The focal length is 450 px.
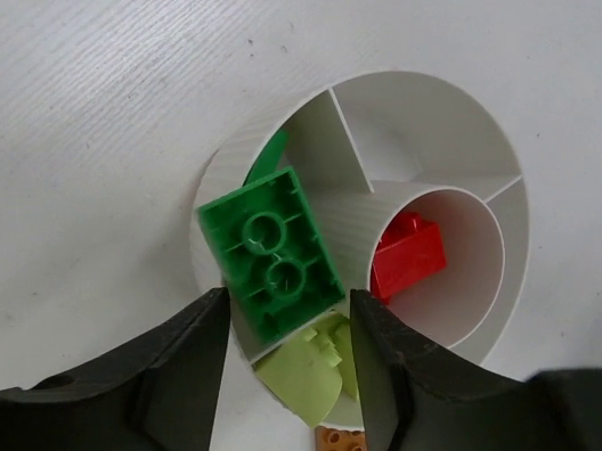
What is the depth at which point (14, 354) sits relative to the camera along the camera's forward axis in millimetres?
212

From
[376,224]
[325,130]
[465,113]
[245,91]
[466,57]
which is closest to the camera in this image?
[376,224]

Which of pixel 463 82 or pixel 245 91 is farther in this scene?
pixel 463 82

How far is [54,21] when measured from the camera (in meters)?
0.20

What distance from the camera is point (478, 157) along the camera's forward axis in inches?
8.21

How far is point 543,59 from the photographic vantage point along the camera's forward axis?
0.32 meters

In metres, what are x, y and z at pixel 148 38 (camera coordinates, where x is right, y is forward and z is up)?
(-0.074, 0.220, 0.091)

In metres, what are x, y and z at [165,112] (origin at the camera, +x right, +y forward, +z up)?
(-0.068, 0.227, 0.057)

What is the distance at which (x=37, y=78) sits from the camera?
0.20m

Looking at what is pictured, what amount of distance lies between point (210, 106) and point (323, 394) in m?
0.15

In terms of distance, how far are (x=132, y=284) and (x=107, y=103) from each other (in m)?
0.09

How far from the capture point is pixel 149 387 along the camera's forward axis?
0.250 feet

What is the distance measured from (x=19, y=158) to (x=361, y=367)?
0.18 meters

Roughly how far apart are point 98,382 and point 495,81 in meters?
0.32

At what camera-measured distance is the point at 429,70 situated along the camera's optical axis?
287mm

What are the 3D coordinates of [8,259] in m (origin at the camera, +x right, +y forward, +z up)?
(-0.137, 0.207, -0.016)

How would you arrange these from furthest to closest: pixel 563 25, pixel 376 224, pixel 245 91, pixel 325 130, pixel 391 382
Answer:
1. pixel 563 25
2. pixel 245 91
3. pixel 325 130
4. pixel 376 224
5. pixel 391 382

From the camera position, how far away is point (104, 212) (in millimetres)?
221

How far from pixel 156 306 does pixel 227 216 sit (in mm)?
125

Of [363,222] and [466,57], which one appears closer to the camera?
[363,222]

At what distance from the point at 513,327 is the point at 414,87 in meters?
0.25

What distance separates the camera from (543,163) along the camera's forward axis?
0.34m

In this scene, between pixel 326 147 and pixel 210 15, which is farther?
pixel 210 15
